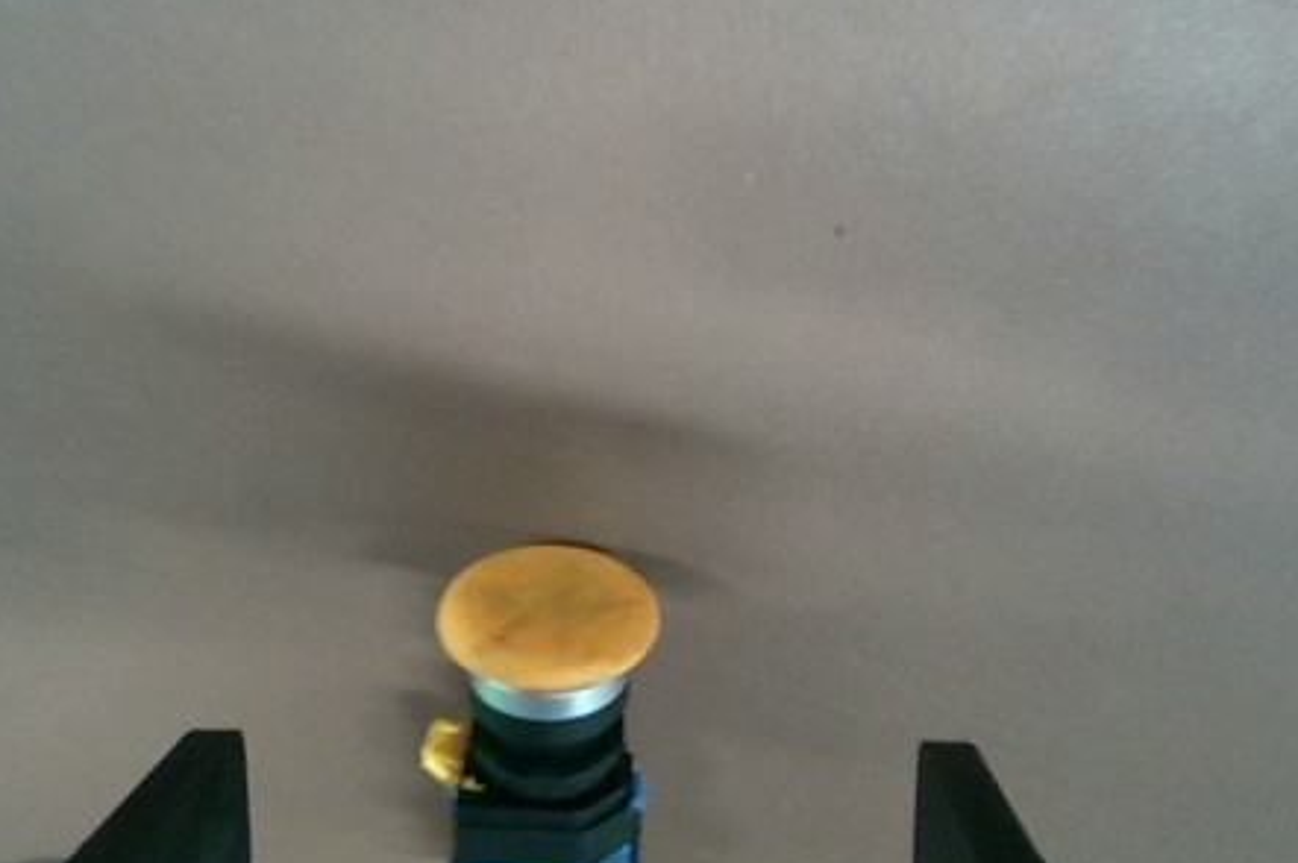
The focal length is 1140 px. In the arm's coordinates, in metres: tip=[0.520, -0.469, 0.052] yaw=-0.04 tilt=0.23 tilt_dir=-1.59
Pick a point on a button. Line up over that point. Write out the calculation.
Button: at (547, 755)
Spot straight below the gripper: (593, 681)
Error right in the image ≈ -0.008 m
Error up in the image ≈ -0.018 m
Image right, in the arm's axes = (cos(yaw), sin(yaw)) = (cos(-0.04), sin(-0.04)) = (0.999, -0.040)
Image up, in the arm's axes = (-sin(yaw), cos(yaw)) = (0.040, 0.999)
Move = error right × image right + error up × image up = -0.008 × (0.999, -0.040) + (-0.018) × (0.040, 0.999) = (-0.009, -0.018) m
Target = tip + move = (0.520, -0.469) + (-0.009, -0.018) = (0.511, -0.487) m
Distance to move = √((-0.009)² + (-0.018)²) = 0.02012 m
Lined up already (within 0.02 m)? 0.02012 ≥ 0.02, so no
